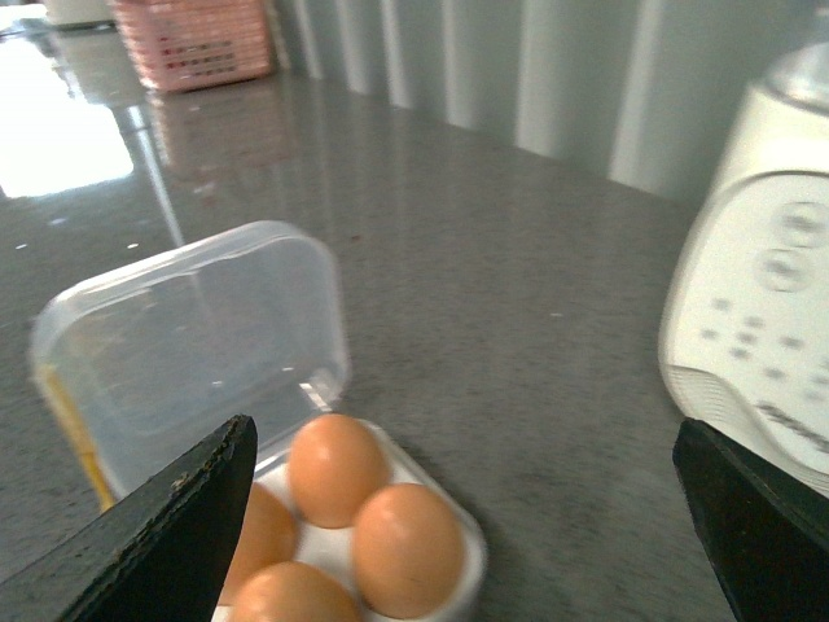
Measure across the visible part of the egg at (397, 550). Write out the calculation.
Actual span ≈ 4.0 cm
Opposite edges: (351, 550), (464, 550)
Apparent span = 464 - 351 = 113 px
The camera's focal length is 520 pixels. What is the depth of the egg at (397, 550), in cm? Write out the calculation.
Depth = focal length · actual span / apparent span = 520 · 4.0 / 113 = 18.4 cm
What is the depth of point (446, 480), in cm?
25.8
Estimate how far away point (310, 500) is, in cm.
20.0
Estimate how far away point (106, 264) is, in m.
0.462
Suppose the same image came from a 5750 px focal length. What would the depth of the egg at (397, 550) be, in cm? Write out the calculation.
Depth = focal length · actual span / apparent span = 5750 · 4.0 / 113 = 203.5 cm
